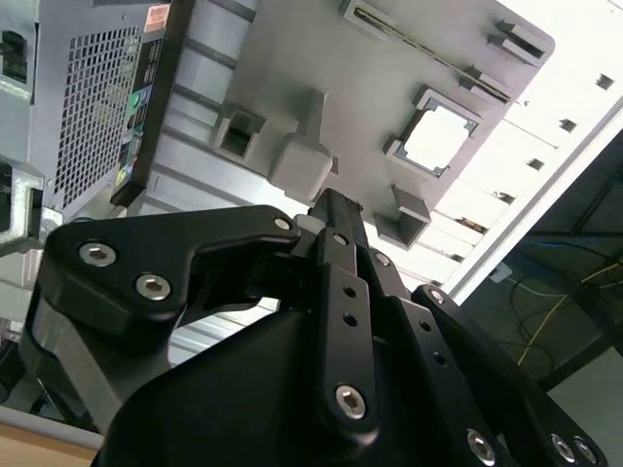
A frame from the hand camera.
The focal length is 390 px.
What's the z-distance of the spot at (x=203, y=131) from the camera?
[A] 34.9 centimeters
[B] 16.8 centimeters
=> [A]
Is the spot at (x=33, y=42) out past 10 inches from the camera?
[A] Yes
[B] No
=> [B]
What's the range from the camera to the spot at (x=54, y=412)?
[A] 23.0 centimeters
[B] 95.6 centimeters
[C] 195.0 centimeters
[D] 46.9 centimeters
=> [C]
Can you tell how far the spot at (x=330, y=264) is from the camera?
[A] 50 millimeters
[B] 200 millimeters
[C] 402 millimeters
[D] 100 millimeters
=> [D]
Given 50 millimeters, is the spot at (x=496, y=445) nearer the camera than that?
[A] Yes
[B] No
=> [B]
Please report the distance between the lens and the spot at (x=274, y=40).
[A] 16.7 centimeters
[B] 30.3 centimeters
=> [B]
